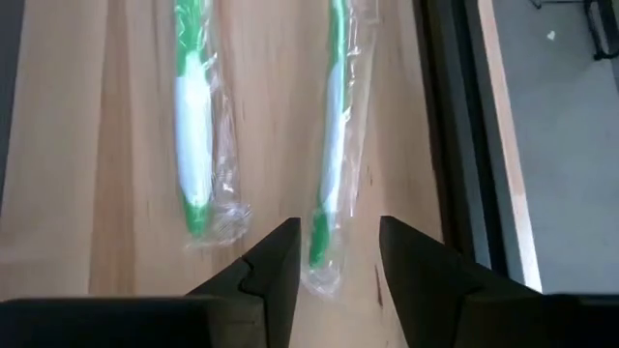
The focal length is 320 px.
I need to know whether the green toothbrush near (x=191, y=72) is less than 5 cm from the hand's fingertips. True or false?
Answer:
false
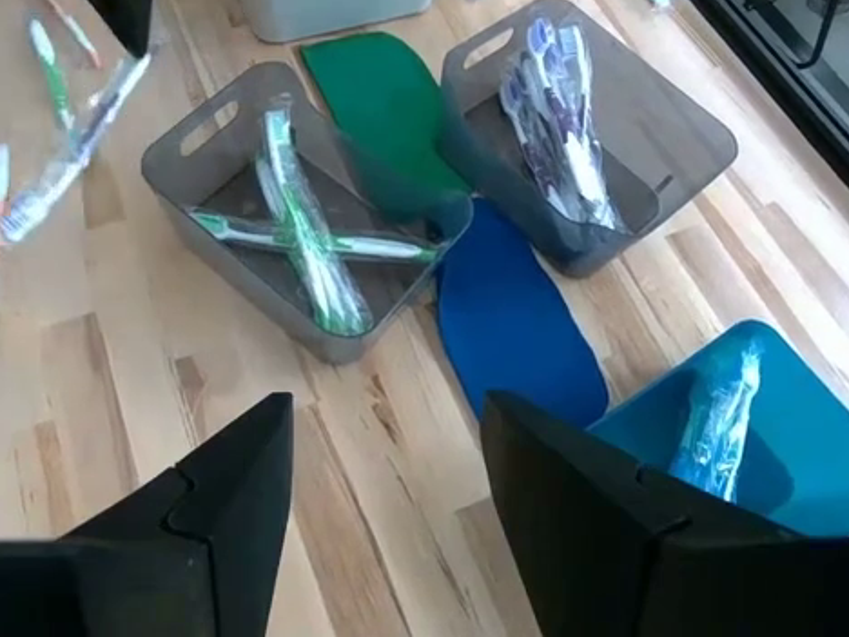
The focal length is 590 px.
I need to know whether the teal bin near (x=820, y=480) is less than 25 cm from the hand's fingertips. True or false?
Answer:
false
